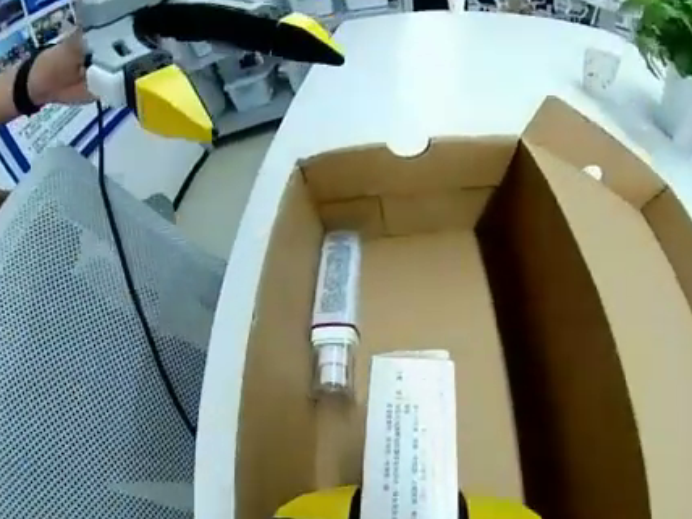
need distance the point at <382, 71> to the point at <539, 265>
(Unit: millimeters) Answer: ~532 mm
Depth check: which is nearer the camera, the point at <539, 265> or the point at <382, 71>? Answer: Closer: the point at <539, 265>
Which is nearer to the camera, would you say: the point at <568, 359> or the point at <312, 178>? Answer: The point at <568, 359>.
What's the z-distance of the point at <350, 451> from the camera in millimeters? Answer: Roughly 178 mm from the viewpoint.
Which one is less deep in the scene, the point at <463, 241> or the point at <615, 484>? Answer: It's the point at <615, 484>.
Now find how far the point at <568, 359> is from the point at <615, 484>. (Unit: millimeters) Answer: Roughly 70 mm.
